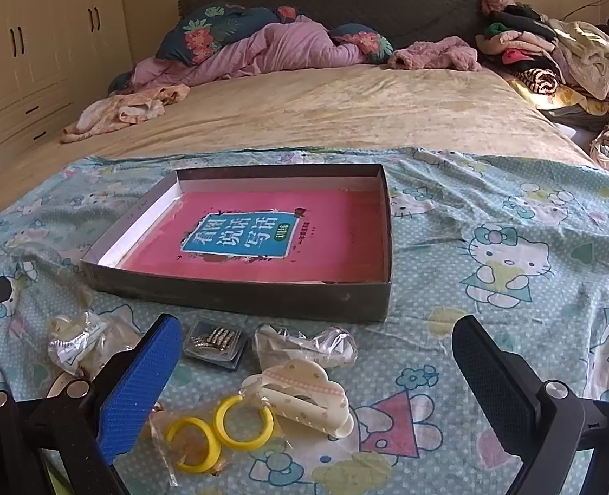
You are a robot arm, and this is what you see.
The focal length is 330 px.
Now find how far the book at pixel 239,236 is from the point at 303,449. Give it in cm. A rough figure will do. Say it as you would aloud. twenty-four centimetres
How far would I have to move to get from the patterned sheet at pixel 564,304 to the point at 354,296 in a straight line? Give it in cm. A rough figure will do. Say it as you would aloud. twenty centimetres
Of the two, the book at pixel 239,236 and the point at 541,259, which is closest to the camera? the point at 541,259
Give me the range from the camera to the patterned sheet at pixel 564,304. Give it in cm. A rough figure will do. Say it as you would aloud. twenty-three centimetres
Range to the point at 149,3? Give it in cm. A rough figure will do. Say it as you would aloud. two hundred four centimetres
